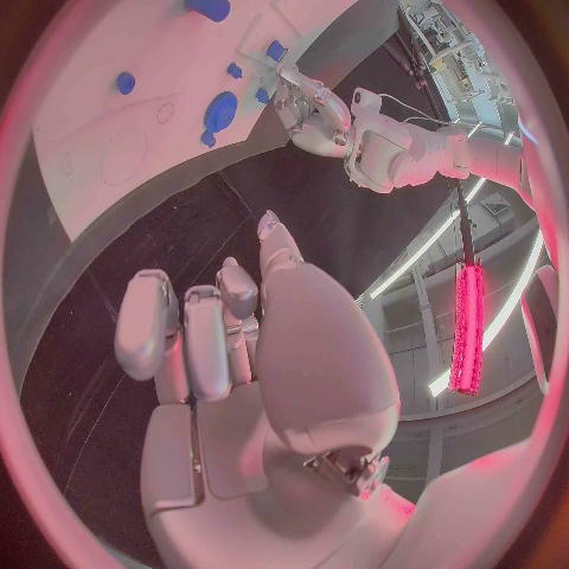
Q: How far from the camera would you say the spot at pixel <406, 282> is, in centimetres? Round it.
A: 260cm
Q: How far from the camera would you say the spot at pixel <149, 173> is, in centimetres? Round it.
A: 17cm
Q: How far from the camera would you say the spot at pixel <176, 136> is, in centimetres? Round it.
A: 16cm
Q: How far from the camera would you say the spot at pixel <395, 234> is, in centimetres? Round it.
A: 102cm
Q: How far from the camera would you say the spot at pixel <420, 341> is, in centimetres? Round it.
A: 201cm
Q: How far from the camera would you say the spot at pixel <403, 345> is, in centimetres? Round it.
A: 226cm
